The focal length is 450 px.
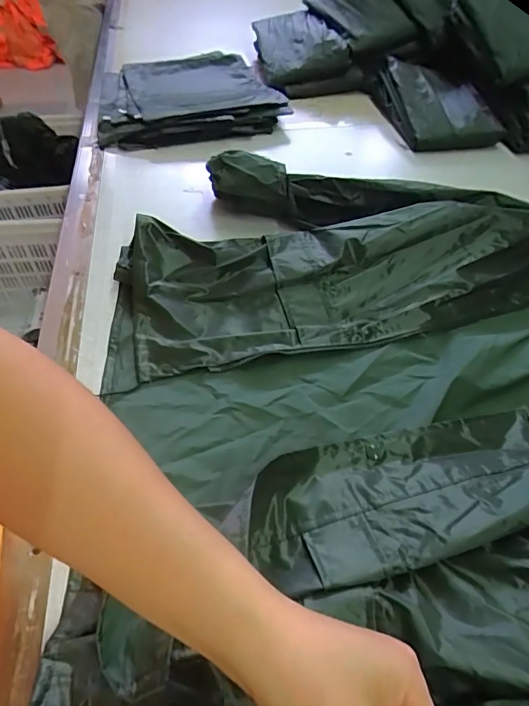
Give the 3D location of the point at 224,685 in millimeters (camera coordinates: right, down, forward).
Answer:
(-29, 238, 326)

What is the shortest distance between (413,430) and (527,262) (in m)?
0.31

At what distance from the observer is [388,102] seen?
0.96 meters

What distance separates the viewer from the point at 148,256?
1.853 feet

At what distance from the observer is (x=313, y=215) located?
0.68 metres

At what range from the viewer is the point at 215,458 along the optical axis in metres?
0.44

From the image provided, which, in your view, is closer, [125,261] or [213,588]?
[213,588]

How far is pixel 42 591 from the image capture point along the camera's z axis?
366 mm

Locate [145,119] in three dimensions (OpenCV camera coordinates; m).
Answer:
(-0.221, -0.434, 0.824)

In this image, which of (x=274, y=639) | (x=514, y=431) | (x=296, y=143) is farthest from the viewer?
(x=296, y=143)

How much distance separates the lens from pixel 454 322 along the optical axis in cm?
56.3

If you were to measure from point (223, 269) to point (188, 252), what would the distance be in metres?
0.05

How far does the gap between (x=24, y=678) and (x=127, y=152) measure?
787mm

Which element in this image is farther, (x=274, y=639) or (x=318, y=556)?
(x=318, y=556)

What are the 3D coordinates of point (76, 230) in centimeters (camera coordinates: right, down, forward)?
(-28.3, -18.4, 67.2)

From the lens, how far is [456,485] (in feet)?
1.33

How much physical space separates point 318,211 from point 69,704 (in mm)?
618

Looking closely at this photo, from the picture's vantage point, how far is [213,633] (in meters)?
0.21

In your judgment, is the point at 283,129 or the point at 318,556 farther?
the point at 283,129

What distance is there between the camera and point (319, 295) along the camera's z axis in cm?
57.9

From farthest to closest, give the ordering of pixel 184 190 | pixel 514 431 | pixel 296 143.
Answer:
pixel 296 143, pixel 184 190, pixel 514 431

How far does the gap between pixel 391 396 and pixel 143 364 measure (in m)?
0.28

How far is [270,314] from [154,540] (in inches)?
14.90
